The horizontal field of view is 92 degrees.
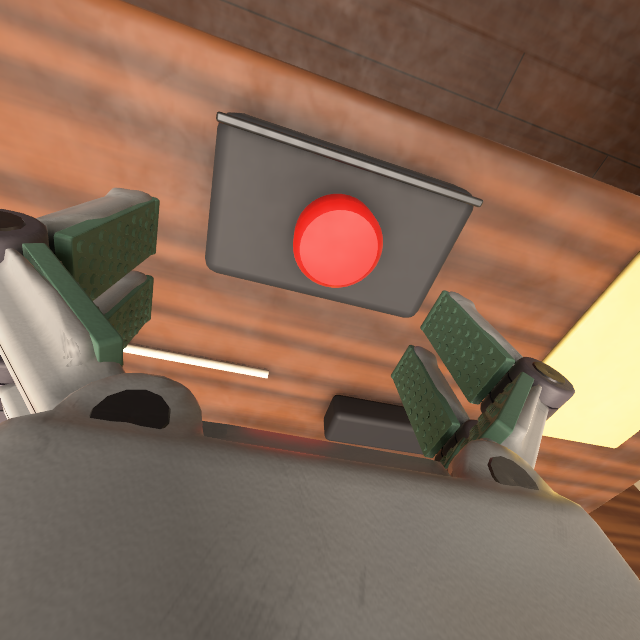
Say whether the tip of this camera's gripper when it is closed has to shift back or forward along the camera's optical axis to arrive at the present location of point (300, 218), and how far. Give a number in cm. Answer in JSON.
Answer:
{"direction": "forward", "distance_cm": 9.1}

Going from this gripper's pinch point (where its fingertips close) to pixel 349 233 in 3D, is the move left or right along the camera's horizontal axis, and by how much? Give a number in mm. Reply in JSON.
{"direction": "right", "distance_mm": 30}

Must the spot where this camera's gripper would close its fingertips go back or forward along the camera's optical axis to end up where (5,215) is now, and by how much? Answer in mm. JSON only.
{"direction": "back", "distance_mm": 68}

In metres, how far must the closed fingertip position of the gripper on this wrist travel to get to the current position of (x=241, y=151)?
0.140

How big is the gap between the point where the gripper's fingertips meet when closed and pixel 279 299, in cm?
20.2

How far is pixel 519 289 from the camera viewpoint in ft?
1.088

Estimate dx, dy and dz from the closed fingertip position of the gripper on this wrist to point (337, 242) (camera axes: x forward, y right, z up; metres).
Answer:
(0.085, 0.022, 0.047)

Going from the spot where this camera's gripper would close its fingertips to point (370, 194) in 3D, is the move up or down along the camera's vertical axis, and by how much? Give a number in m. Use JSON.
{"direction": "up", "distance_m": 0.086}

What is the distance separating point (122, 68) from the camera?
0.720 feet

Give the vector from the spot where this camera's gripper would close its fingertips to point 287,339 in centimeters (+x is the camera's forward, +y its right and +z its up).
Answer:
(22.8, -2.8, -3.0)

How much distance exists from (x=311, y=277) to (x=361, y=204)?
6.3cm

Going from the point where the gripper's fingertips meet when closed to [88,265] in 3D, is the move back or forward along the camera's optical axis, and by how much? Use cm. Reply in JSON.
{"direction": "back", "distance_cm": 5.5}

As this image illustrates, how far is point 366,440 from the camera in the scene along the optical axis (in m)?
0.403

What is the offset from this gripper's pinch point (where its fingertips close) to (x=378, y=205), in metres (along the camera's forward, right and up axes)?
(0.101, 0.054, 0.079)

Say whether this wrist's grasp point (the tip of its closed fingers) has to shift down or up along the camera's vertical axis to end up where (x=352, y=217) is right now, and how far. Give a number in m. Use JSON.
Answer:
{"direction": "up", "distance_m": 0.062}

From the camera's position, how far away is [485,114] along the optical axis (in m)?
0.876

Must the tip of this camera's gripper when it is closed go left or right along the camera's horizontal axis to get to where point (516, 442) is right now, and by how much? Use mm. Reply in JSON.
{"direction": "right", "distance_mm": 50}

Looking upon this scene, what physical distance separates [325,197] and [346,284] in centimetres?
6.5

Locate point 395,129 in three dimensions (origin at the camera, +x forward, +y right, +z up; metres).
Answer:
(0.246, 0.061, 0.154)

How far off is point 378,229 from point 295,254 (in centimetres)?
6.2
